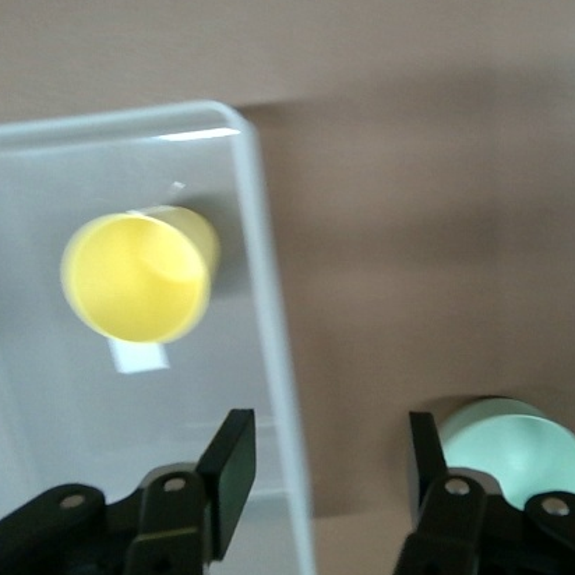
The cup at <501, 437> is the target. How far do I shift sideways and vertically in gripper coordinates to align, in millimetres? right by 120 millimetres; down by 109 millimetres
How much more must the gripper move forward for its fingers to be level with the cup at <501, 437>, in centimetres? 26.2 centimetres
